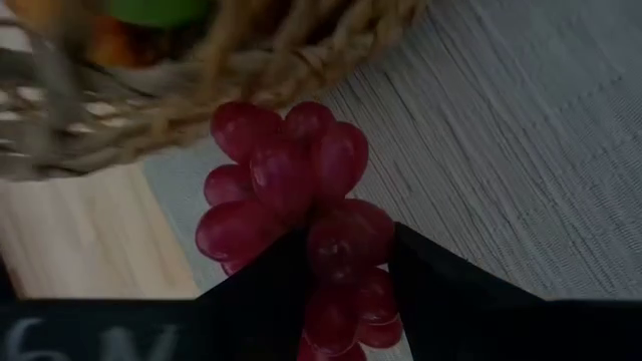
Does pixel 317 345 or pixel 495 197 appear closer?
pixel 317 345

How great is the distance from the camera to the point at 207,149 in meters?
0.218

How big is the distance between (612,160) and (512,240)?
0.172 ft

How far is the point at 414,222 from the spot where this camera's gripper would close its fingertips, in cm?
7.2

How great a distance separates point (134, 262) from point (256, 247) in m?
0.209

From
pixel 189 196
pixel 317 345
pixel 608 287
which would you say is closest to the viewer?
pixel 317 345

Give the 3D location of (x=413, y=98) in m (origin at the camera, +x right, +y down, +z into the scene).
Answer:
(0.046, -0.044, 0.166)

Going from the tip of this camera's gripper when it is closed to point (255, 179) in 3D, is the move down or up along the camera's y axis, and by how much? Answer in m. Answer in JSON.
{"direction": "up", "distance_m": 0.020}

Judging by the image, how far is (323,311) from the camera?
0.090 m

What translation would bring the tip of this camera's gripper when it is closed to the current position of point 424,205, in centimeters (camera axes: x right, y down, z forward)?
(4.2, -0.8, 5.9)

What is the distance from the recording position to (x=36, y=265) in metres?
0.300

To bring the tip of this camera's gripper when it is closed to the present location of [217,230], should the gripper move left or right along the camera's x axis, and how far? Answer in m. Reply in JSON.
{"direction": "left", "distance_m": 0.042}

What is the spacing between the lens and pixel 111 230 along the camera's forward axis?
0.261m

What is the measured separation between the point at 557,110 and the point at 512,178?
1.38 inches

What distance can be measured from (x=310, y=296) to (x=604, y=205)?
136 mm

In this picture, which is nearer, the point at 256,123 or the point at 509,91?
the point at 256,123

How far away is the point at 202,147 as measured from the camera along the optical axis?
220mm

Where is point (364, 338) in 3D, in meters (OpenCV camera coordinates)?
(0.012, 0.047, 0.098)

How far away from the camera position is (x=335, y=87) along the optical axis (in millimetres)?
181

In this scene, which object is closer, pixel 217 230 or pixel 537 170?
pixel 217 230

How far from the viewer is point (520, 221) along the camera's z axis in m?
0.152

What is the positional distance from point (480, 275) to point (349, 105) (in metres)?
0.128

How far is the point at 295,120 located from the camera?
3.84 inches

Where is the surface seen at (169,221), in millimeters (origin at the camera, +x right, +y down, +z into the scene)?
(-113, 27, 237)

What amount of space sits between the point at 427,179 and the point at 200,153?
0.490ft

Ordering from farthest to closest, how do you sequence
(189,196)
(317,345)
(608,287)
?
(189,196) > (608,287) > (317,345)

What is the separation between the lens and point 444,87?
0.160 m
